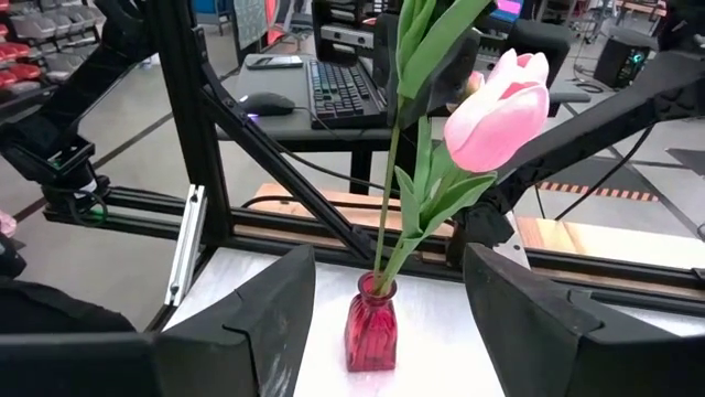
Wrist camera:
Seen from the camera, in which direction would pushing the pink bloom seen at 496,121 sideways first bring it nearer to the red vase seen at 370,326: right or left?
left
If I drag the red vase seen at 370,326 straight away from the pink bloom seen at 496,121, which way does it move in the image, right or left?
left
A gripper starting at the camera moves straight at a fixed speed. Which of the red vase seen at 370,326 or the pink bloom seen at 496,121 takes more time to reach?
the red vase
